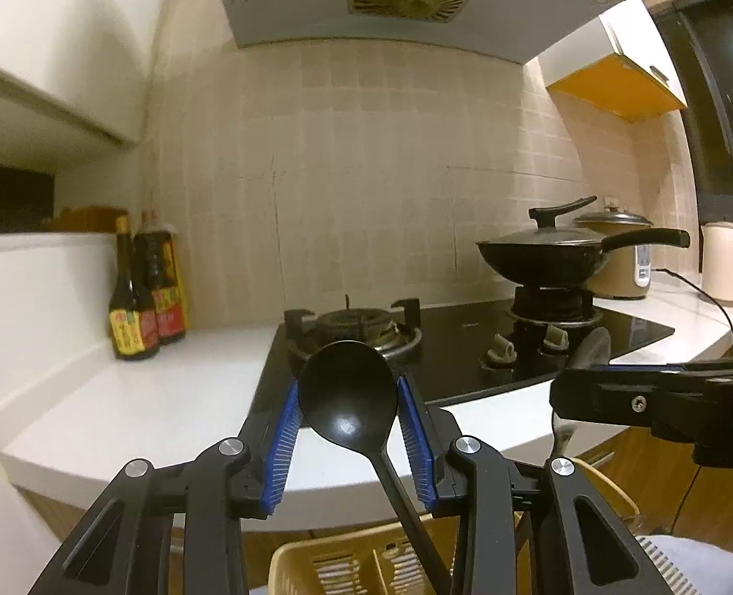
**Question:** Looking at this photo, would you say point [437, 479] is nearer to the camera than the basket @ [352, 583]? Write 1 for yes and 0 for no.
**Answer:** 1

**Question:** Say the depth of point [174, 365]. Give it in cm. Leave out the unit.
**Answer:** 47.3

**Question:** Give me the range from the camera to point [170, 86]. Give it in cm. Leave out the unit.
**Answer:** 62.1

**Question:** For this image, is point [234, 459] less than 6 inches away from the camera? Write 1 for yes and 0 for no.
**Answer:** 1

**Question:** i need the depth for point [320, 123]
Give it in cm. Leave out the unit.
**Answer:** 72.3

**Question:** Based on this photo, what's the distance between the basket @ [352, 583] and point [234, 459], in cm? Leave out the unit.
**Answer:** 13.9

